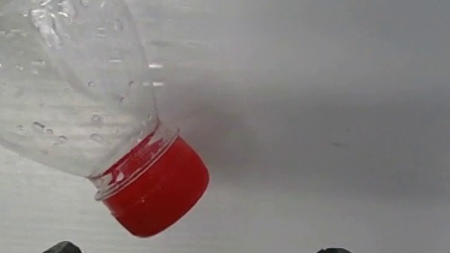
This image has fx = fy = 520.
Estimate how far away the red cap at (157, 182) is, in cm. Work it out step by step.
Physical size ≈ 3.2 cm
Edges: (115, 218), (195, 151)
Size in the image = √((195 - 115)² + (218 - 151)²) = 104 px
Depth = focal length × physical size / size in the image = 520 × 3.2 / 104 = 16.0 cm
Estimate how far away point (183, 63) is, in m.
0.179
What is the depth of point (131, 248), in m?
0.211
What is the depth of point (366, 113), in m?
0.181
